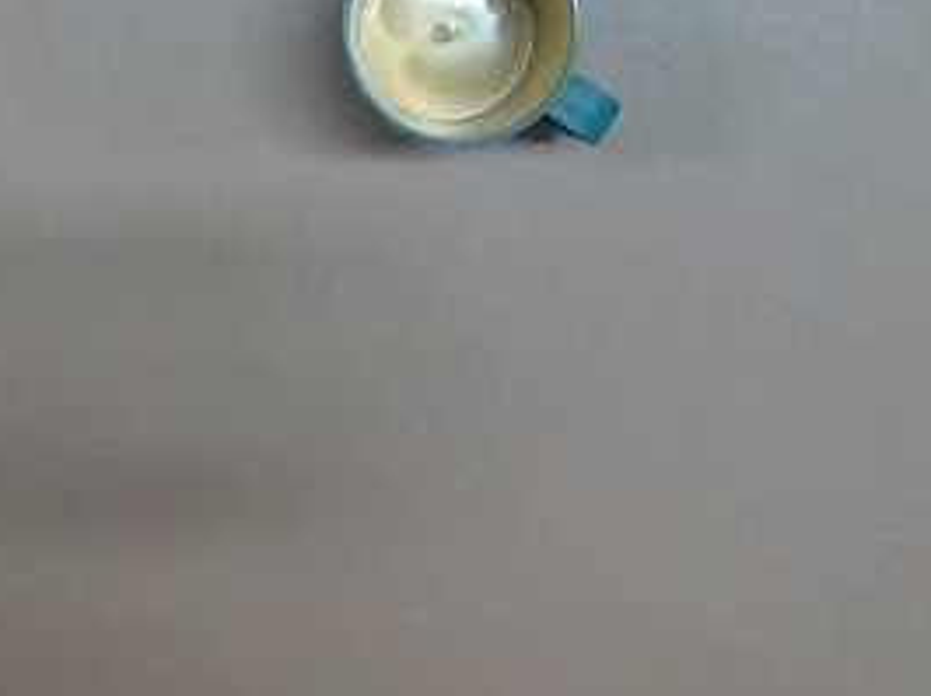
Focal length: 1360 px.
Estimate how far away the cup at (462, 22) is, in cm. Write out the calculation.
Actual span ≈ 9.2 cm
Opposite edges: (344, 26), (578, 19)
Apparent span = sqrt((578 - 344)^2 + (26 - 19)^2) = 234 px
Depth = focal length * actual span / apparent span = 1360 * 9.2 / 234 = 53.5 cm
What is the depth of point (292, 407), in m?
0.609
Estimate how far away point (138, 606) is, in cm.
63.8
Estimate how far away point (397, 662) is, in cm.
63.9
